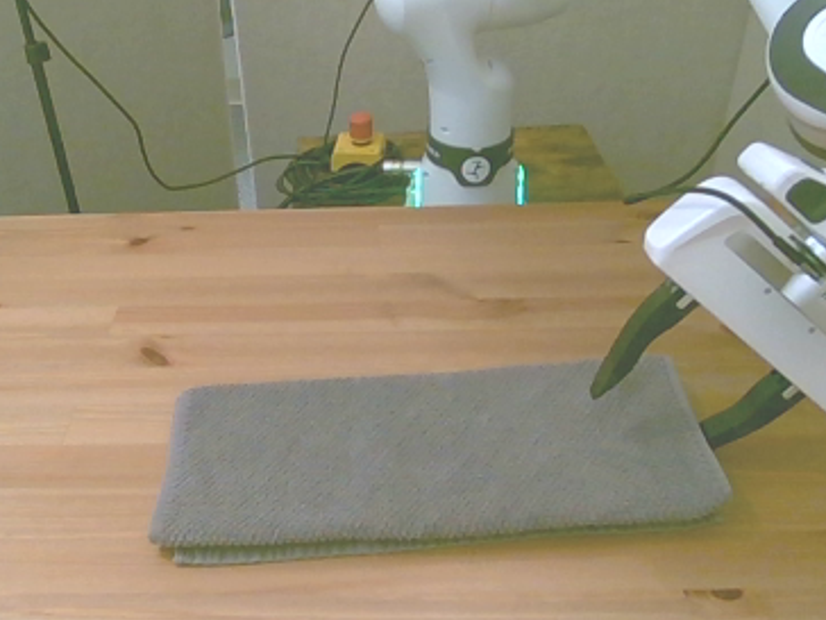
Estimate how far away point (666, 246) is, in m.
0.568
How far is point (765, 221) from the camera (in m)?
0.553
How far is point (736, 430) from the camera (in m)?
0.625
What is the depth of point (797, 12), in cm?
56.7
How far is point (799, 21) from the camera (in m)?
0.563
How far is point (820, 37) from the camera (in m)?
0.554
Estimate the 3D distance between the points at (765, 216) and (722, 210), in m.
0.027
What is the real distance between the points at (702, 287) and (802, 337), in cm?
7.9
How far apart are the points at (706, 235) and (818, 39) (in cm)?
14.0
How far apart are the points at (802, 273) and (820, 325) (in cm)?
4.0
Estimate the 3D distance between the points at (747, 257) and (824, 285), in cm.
5.5
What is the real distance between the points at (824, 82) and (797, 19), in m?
0.048
